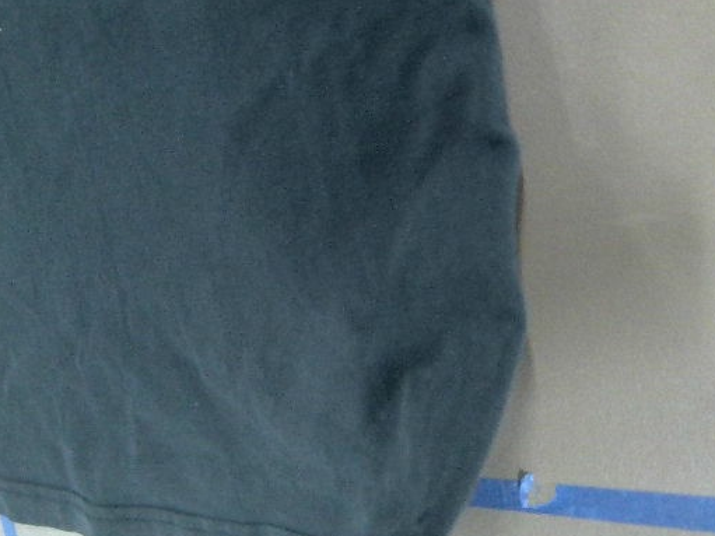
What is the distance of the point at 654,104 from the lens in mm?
161

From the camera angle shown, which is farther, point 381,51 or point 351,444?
point 351,444

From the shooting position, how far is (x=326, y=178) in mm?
201

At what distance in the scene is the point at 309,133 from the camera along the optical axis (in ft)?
0.658

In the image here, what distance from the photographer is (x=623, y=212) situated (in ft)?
0.552

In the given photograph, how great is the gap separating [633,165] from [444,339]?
0.069 metres

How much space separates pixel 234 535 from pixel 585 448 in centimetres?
13.9

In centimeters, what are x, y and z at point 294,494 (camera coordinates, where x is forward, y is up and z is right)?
(23.1, -8.2, -2.3)

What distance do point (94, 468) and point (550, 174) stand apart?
22.2 centimetres

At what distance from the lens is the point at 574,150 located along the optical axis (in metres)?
0.171

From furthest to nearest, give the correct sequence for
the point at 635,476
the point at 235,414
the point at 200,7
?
1. the point at 235,414
2. the point at 200,7
3. the point at 635,476

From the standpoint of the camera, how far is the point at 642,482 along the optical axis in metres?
0.178

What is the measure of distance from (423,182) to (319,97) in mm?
42

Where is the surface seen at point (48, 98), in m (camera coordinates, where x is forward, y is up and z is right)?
(0.248, 0.066, -0.120)

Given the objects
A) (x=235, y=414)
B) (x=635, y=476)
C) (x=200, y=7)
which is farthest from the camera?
(x=235, y=414)

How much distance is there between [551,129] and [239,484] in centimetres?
16.7

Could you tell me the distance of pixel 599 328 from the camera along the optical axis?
17.6cm

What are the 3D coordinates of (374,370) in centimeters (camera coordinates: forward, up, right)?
(20.5, -3.2, 0.5)

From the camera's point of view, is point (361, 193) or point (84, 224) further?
point (84, 224)

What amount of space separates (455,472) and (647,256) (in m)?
0.078

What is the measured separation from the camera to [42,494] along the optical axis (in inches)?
11.69

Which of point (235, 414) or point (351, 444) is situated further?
point (235, 414)

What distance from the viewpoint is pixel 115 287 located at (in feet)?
0.823
